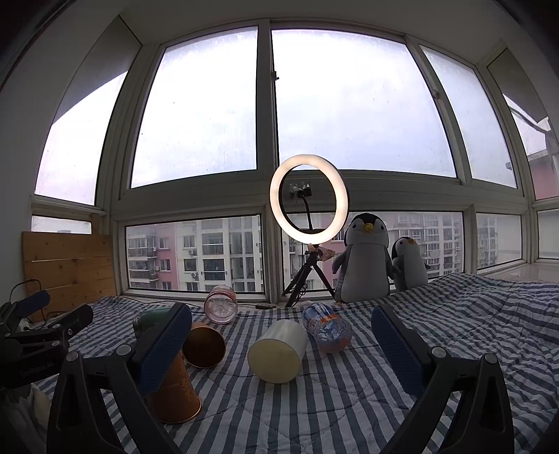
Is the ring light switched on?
Yes, it's glowing.
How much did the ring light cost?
Can't tell from the photo.
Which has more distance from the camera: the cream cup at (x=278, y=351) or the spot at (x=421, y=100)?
The spot at (x=421, y=100)
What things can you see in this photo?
Cups, a ring light on a tripod, penguin plushies, striped fabric, a wooden board, windows, buildings and black robot grippers.
